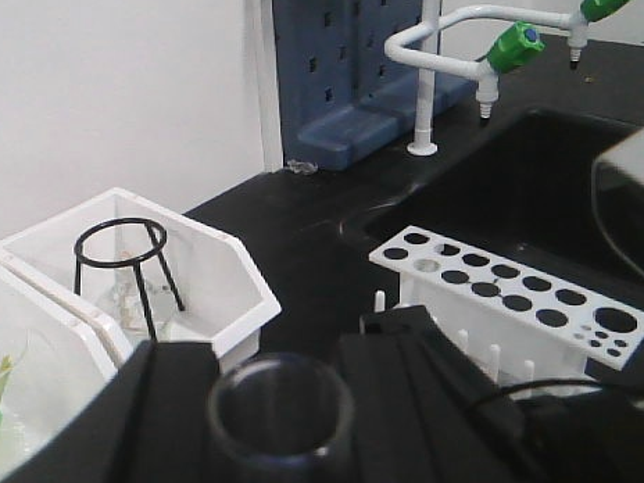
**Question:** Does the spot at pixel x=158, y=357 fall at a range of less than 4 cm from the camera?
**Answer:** No

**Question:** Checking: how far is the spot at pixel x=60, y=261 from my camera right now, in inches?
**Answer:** About 26.5 in

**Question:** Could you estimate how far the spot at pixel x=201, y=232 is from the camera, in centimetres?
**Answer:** About 64.3 cm

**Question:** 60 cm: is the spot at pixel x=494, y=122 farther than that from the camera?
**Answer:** Yes

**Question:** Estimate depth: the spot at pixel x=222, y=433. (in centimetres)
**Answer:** About 9.3 cm

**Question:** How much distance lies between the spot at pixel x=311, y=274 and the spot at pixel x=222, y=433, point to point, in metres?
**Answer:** About 0.682 m

